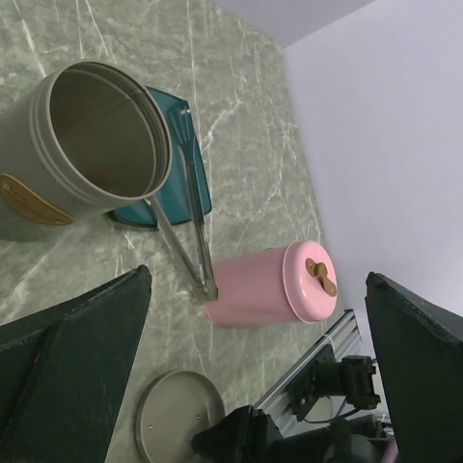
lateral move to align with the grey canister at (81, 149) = 18.5 cm left
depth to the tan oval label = 27.0 cm
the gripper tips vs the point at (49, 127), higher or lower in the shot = lower
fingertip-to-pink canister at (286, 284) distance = 31.2 cm
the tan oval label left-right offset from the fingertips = 17.8 cm left
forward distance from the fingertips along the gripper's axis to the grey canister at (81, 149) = 21.6 cm
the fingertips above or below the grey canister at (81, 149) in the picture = below
